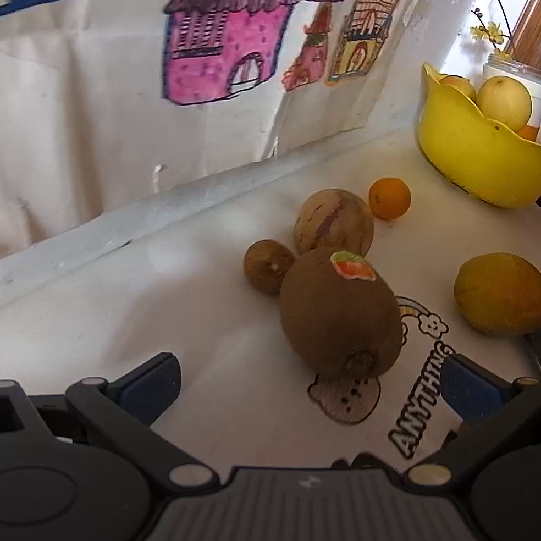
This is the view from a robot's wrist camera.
Q: If you slide a sheet of paper up over the printed photo from its bottom edge, which of the small orange seen at (x=390, y=193) or the kiwi seen at (x=341, y=319) gets hidden first?
A: The kiwi
Q: Applying a synthetic depth-of-field filter focused right near the lens, which would lose more detail, the small orange seen at (x=390, y=193) or the kiwi seen at (x=341, y=319)?
A: The small orange
Q: Which half of the photo would you search to find the small orange seen at (x=390, y=193), right or left?
A: Right
